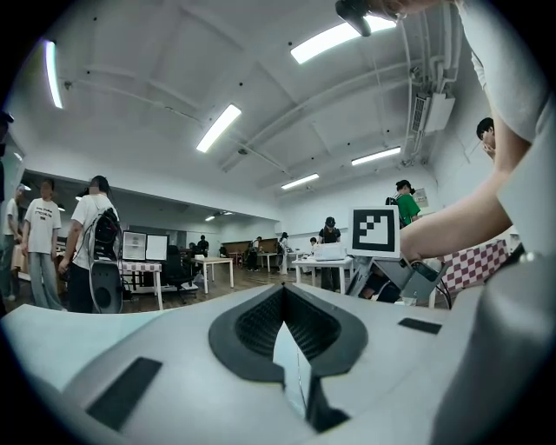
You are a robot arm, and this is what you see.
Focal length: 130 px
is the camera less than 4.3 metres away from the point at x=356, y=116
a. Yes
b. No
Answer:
a.
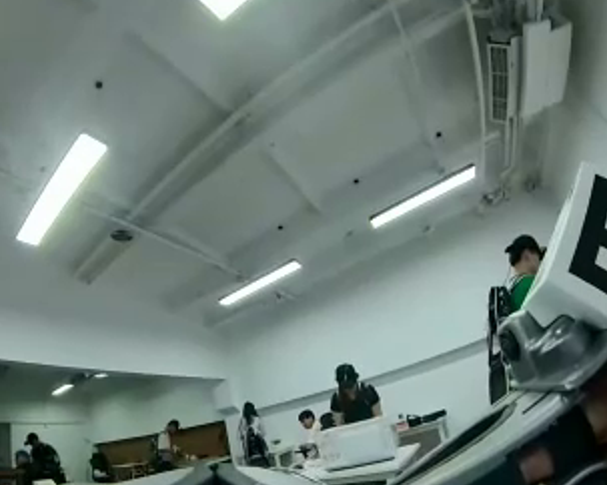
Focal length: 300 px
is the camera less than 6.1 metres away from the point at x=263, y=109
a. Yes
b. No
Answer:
a.
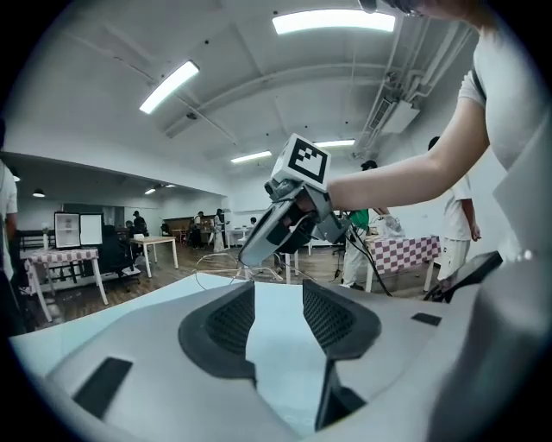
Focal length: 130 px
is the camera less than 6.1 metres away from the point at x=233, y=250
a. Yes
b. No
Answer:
a.
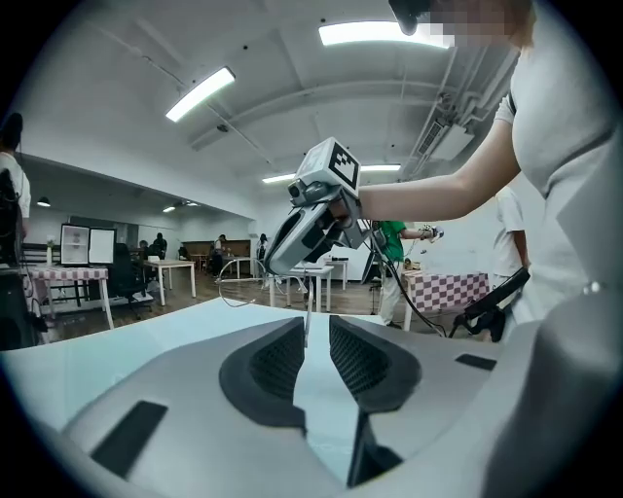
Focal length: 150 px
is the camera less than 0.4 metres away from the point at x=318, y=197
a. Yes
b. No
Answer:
a.
